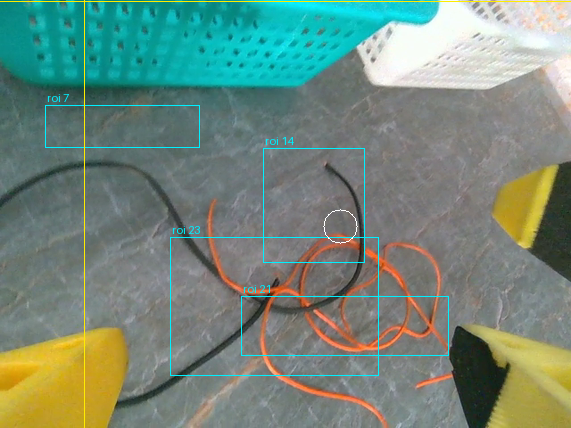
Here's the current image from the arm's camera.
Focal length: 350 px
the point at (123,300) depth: 0.17 metres
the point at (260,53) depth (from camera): 0.21 metres
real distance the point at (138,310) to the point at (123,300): 0.01 metres
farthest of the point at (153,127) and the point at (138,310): The point at (153,127)
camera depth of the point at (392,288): 0.25 metres
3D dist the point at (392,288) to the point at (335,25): 0.17 metres
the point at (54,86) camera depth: 0.20 metres
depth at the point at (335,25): 0.20 metres
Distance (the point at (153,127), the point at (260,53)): 0.08 metres
